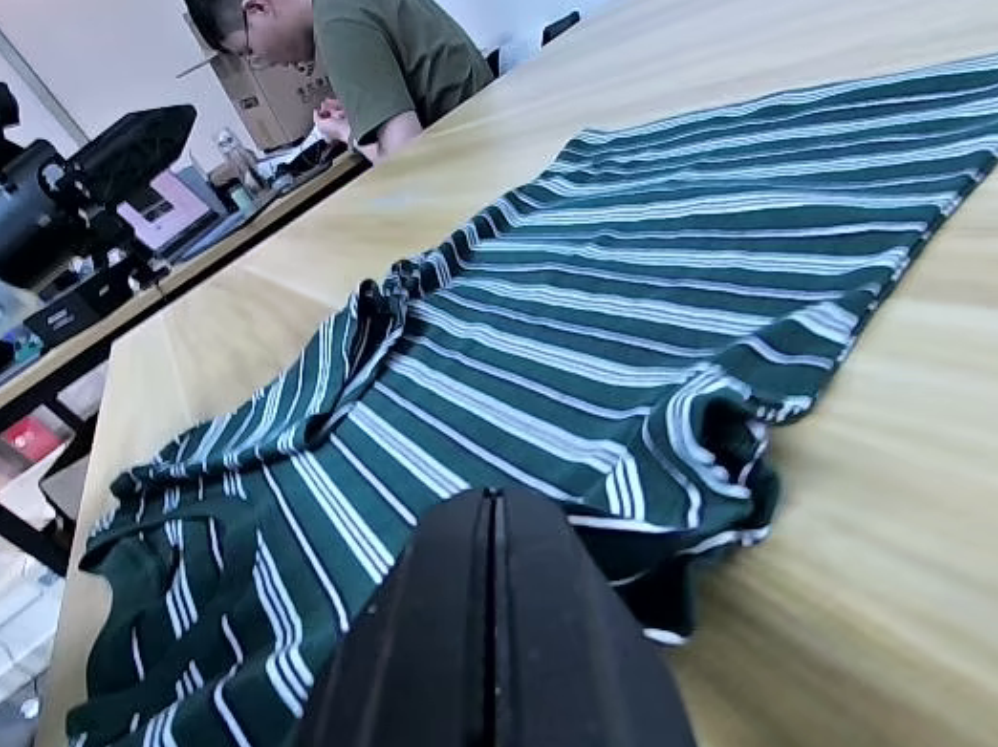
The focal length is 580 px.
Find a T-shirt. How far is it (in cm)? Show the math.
Pixel: (396, 54)
Edges: (330, 77), (436, 6)
Apparent size = sqrt((436 - 330)^2 + (77 - 6)^2) = 128 px
Physical size: about 24.4 cm
Depth = focal length * physical size / apparent size = 580 * 24.4 / 128 = 110.6 cm
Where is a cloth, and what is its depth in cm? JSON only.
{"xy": [601, 346], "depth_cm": 23.2}
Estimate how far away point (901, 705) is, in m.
0.106
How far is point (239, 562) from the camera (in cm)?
24.2
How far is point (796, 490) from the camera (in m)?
0.147
